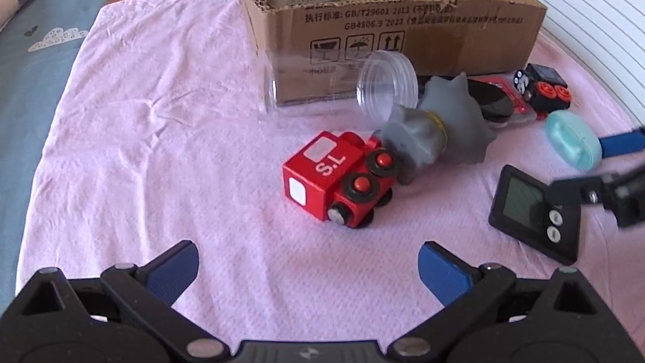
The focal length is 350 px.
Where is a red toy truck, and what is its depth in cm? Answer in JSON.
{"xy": [337, 177], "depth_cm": 17.6}
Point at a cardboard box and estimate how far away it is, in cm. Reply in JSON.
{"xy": [460, 17], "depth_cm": 22.7}
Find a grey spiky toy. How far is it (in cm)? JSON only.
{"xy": [447, 126], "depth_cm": 19.3}
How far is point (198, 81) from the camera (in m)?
0.266
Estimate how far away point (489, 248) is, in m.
0.182
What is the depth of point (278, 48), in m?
0.209
